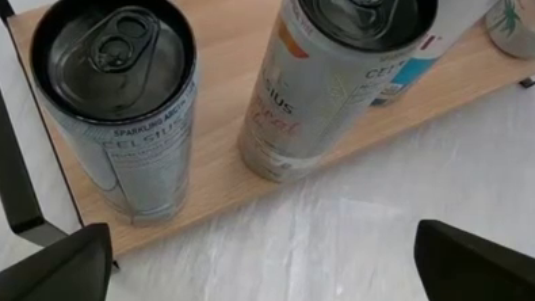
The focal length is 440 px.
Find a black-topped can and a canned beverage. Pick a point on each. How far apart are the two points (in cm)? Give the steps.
Black-topped can: at (356, 14), depth ≈ 16.3 cm
Canned beverage: at (113, 46), depth ≈ 14.8 cm
Difference across the image ≈ 8.8 cm
Depth difference = 16.3 - 14.8 = 1.5 cm
Distance = √(difference across the image² + depth difference²) = √(8.8² + 1.5²) = 8.9 cm
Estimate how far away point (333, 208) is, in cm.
34.6
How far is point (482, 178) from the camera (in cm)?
36.6
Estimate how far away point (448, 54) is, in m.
0.344
